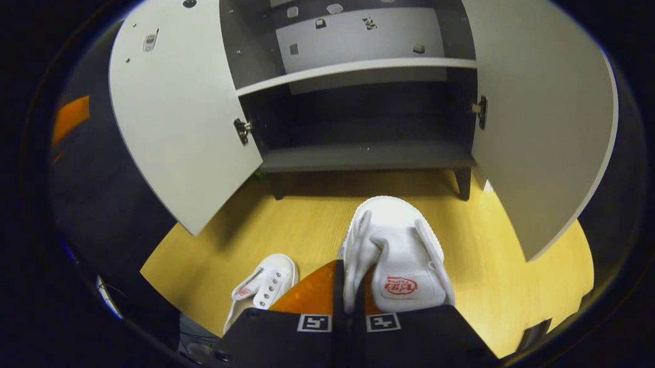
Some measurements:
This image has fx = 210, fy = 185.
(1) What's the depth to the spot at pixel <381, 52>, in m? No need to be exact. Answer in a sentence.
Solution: Seen from the camera, the spot at pixel <381, 52> lies at a depth of 0.44m.
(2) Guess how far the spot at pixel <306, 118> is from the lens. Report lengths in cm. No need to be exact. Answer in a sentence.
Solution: From the viewpoint of this photo, the spot at pixel <306, 118> is 67cm away.
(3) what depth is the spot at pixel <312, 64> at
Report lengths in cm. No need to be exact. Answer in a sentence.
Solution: The estimated depth of the spot at pixel <312, 64> from the camera is 52cm.
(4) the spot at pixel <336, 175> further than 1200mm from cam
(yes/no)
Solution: no
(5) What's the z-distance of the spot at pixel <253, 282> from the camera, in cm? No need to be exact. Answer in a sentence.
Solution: The depth of the spot at pixel <253, 282> is 27cm.
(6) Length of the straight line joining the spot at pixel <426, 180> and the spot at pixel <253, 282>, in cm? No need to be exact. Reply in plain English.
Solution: Straight-line distance, the spot at pixel <426, 180> to the spot at pixel <253, 282>: 45cm.
